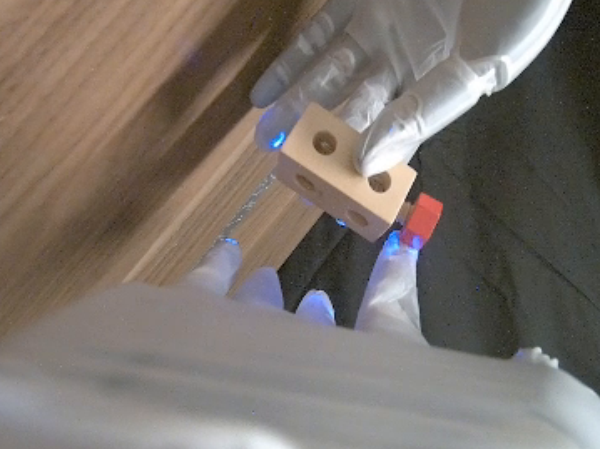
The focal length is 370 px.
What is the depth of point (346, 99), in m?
0.22
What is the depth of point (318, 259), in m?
0.62
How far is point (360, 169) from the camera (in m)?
0.18
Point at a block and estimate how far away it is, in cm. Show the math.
Pixel: (360, 199)
Edges: (288, 135), (399, 210)
Apparent size = √((399 − 288)² + (210 − 135)²) = 134 px
Actual size ≈ 6.5 cm
Depth = focal length × actual size ÷ apparent size = 370 × 6.5 ÷ 134 = 17.9 cm
